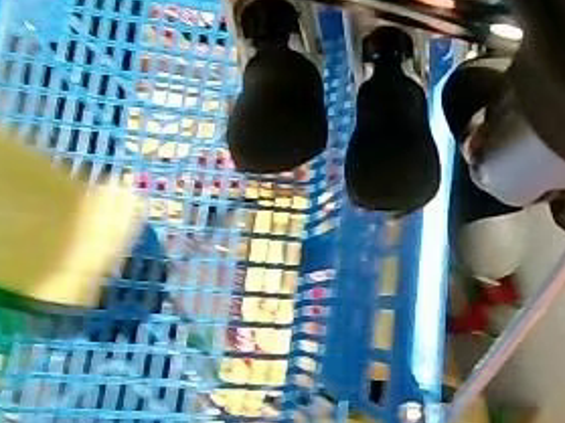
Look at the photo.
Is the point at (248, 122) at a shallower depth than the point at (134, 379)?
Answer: yes
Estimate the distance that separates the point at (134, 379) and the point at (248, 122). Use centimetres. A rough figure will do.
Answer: 34
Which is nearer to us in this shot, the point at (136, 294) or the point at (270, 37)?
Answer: point at (270, 37)
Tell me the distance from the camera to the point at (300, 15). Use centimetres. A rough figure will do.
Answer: 12
